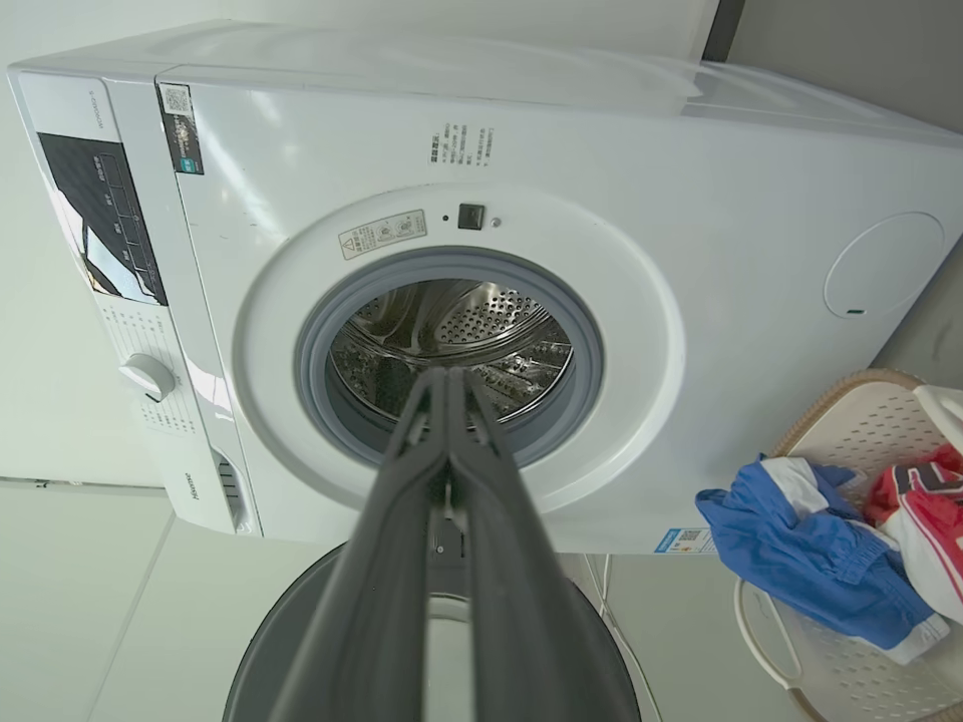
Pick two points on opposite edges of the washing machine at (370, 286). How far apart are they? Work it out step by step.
Actual span ≈ 82.0 cm
Endpoints: (81, 271), (902, 314)
Apparent span = √((902 - 81)² + (314 - 271)²) = 822 px
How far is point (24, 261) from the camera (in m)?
1.157
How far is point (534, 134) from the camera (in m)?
0.376
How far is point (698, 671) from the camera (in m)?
0.861
